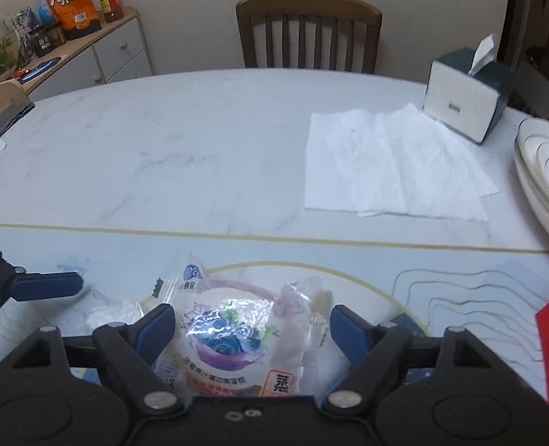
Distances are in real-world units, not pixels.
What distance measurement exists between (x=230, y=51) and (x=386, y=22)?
544 millimetres

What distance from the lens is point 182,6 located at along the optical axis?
0.84 m

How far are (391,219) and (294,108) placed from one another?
17.9 cm

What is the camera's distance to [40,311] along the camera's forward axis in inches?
7.44

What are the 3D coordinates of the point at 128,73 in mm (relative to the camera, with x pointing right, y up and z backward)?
(-471, 500, -868)

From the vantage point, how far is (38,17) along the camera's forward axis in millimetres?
642

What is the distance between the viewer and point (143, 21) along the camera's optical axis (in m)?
0.87

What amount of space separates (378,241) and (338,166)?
0.08 meters

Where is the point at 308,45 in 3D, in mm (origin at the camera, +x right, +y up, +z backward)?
(121, 592, -922)

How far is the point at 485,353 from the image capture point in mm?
68

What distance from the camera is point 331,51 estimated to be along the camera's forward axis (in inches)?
35.62

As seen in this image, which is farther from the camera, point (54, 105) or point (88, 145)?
point (54, 105)

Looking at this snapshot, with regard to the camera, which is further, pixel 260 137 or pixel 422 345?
pixel 260 137

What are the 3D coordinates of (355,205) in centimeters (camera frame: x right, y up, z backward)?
(6.5, 1.4, -24.4)

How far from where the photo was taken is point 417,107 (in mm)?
343

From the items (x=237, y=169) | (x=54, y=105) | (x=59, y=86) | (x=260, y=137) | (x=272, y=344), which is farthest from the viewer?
(x=59, y=86)

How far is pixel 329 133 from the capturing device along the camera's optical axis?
11.99 inches

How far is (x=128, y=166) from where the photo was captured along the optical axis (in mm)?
291

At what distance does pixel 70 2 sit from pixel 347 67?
912 mm

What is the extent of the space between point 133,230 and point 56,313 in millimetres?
94

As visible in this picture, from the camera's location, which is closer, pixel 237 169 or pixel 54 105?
pixel 237 169

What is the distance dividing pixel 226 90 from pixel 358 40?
689mm

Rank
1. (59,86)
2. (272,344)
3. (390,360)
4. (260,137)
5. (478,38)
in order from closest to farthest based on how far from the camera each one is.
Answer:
(390,360) → (272,344) → (260,137) → (59,86) → (478,38)
